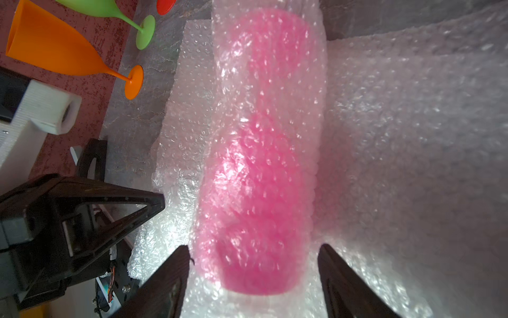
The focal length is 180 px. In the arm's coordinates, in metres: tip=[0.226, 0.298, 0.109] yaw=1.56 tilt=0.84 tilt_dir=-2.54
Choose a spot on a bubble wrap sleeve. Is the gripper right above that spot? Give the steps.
Bubble wrap sleeve: pixel (274, 83)
Going straight down, the gripper lands at: (303, 229)
Gap right in the picture ≈ 0.016 m, after correcting for the viewing angle (in raw pixels, the point is left of the landing spot)
Gap up in the picture ≈ 0.089 m
Picture right, in the arm's axes = (cos(yaw), sin(yaw)) = (cos(1.56), sin(1.56)) = (0.011, 1.000)
Picture up, in the arm's axes = (-sin(yaw), cos(yaw)) = (-1.000, 0.011)
Move = gap right * picture right + gap up * picture up = 0.016 * (0.011, 1.000) + 0.089 * (-1.000, 0.011) = (-0.089, 0.017) m
Target = tip + move = (0.226, 0.298) + (-0.089, 0.017) = (0.137, 0.315) m
Distance to move = sqrt((-0.089)^2 + 0.017^2) = 0.091 m
Lined up (within 0.02 m)? 0.091 >= 0.02, so no
